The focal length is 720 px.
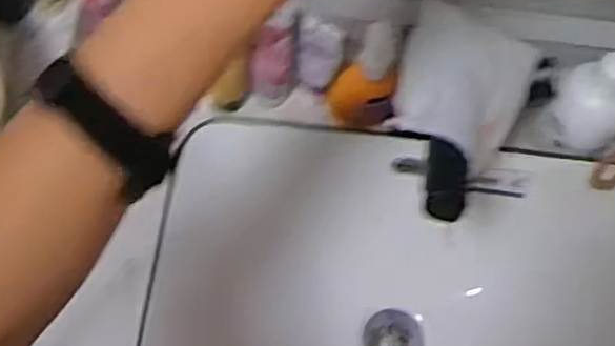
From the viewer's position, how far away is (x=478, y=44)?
21.65 inches

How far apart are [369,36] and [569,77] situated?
0.175 metres

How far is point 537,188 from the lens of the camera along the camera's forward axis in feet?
2.228

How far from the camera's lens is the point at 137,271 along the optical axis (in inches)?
25.53

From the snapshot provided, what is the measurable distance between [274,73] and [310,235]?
0.503 feet

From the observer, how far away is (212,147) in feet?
2.092

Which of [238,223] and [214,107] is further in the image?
[214,107]

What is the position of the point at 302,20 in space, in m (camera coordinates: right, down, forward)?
(-0.006, -0.133, 0.640)

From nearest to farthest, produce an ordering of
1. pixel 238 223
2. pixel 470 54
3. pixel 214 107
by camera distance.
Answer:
pixel 470 54, pixel 238 223, pixel 214 107

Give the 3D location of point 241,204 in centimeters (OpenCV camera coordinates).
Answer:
(-5.9, 2.8, 63.2)

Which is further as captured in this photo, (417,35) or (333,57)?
(333,57)

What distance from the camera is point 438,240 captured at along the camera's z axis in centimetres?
69.2

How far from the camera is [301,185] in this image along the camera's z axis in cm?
65.8

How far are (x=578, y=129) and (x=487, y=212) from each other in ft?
0.357

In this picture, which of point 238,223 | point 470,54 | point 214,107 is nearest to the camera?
point 470,54

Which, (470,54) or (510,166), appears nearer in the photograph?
(470,54)

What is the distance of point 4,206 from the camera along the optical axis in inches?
11.29

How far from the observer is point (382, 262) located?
0.686 metres

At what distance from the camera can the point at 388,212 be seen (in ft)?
2.252

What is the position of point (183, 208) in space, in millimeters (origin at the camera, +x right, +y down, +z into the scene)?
(-107, 31, 611)

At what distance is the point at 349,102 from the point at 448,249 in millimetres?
169

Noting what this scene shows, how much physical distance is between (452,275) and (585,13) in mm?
258

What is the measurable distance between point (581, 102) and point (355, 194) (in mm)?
212
